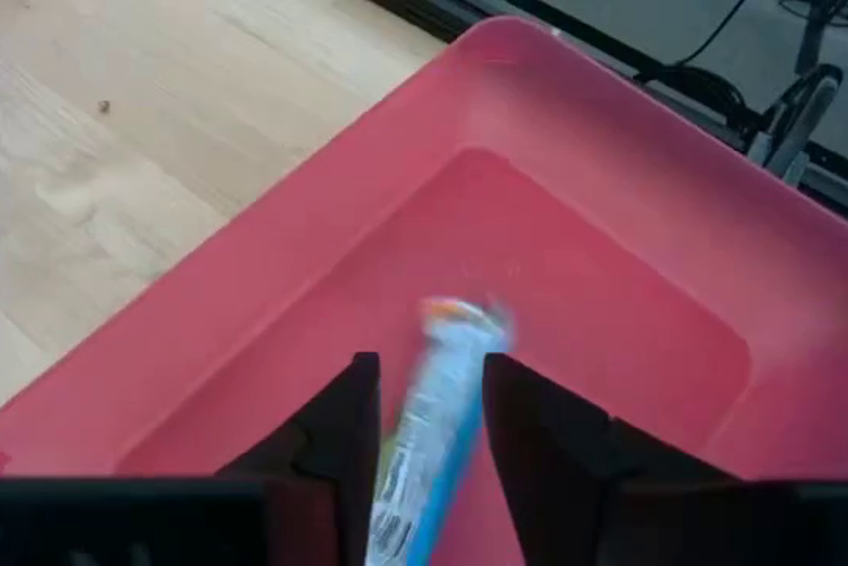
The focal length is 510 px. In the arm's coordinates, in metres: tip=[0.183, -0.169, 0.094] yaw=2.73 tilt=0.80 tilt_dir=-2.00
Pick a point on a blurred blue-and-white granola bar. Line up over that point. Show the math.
Blurred blue-and-white granola bar: pixel (437, 392)
Spot straight below the gripper: (411, 429)
Gap right in the picture ≈ 0.009 m
Gap up in the picture ≈ 0.012 m
Picture right, in the arm's axes = (cos(yaw), sin(yaw)) = (cos(2.73), sin(2.73)) = (-0.916, 0.400)
Picture up, in the arm's axes = (-sin(yaw), cos(yaw)) = (-0.400, -0.916)
Move = gap right × picture right + gap up × picture up = 0.009 × (-0.916, 0.400) + 0.012 × (-0.400, -0.916) = (-0.013, -0.007) m
Goal = tip + move = (0.183, -0.169) + (-0.013, -0.007) = (0.170, -0.176) m
Length of the move = √((-0.013)² + (-0.007)²) = 0.015 m
Lined up before moving (within 0.02 m)? 0.015 < 0.02, so yes
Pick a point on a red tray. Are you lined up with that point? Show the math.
Red tray: pixel (617, 299)
Spot straight below the gripper: (411, 429)
Gap right in the picture ≈ 0.098 m
Gap up in the picture ≈ 0.063 m
Picture right, in the arm's axes = (cos(yaw), sin(yaw)) = (cos(2.73), sin(2.73)) = (-0.916, 0.400)
Picture up, in the arm's axes = (-sin(yaw), cos(yaw)) = (-0.400, -0.916)
Move = gap right × picture right + gap up × picture up = 0.098 × (-0.916, 0.400) + 0.063 × (-0.400, -0.916) = (-0.115, -0.019) m
Goal = tip + move = (0.183, -0.169) + (-0.115, -0.019) = (0.068, -0.188) m
Length of the move = √((-0.115)² + (-0.019)²) = 0.117 m
Lined up (within 0.02 m)? 0.117 ≥ 0.02, so no
